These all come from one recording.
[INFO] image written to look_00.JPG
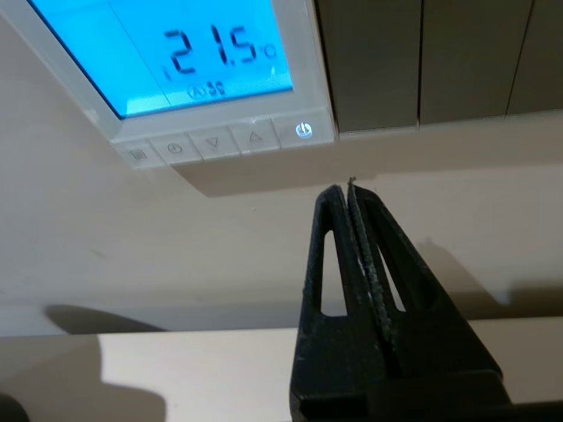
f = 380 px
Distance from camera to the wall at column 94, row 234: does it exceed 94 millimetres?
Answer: yes
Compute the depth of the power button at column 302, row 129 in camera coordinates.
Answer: The power button at column 302, row 129 sits about 129 millimetres away.
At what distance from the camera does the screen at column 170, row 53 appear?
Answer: It's roughly 111 millimetres from the lens.
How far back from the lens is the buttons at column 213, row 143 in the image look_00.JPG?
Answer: Approximately 136 millimetres.
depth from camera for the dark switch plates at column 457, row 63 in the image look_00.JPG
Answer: Depth: 106 millimetres.
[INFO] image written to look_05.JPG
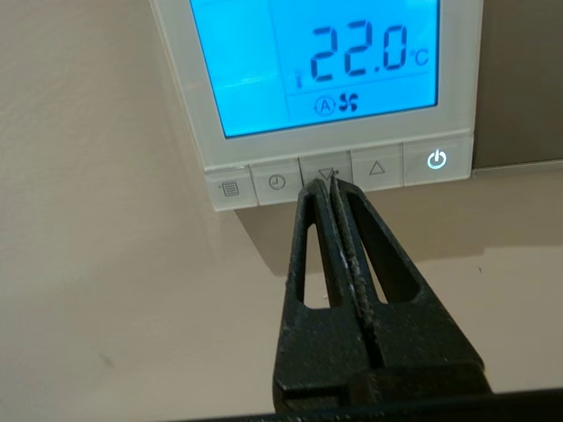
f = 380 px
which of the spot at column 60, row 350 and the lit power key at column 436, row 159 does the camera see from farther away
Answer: The spot at column 60, row 350 lies farther out.
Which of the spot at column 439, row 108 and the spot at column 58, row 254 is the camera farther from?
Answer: That would be the spot at column 58, row 254.
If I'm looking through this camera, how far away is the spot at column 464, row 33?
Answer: It's 96 millimetres away.
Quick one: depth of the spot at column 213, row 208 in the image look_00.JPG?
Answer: It's roughly 196 millimetres from the lens.
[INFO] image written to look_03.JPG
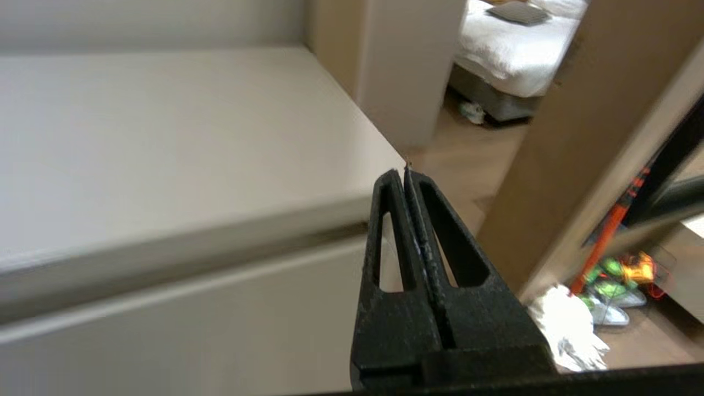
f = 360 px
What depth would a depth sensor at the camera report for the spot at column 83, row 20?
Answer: That's 384 millimetres.
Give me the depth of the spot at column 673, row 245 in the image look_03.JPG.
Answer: That's 1228 millimetres.
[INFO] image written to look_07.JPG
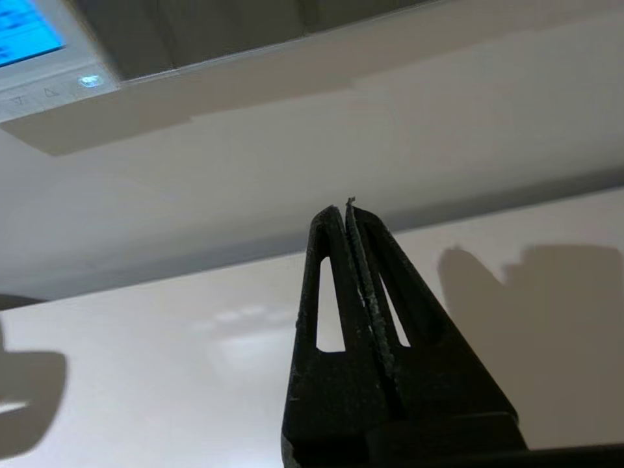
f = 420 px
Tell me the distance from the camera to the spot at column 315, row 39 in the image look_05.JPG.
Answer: It's about 100 millimetres away.
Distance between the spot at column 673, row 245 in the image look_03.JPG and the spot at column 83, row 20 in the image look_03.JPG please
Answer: My estimate is 1675 millimetres.
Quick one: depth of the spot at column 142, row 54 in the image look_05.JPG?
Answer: 117 millimetres or so.
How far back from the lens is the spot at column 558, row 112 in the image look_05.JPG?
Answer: That's 105 millimetres.
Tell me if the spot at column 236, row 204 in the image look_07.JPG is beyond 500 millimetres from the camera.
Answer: no
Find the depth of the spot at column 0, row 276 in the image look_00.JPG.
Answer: It's 275 millimetres away.
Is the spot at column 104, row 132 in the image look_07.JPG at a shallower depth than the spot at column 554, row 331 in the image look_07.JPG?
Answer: yes
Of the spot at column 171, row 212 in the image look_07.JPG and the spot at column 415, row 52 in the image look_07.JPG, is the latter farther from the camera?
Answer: no
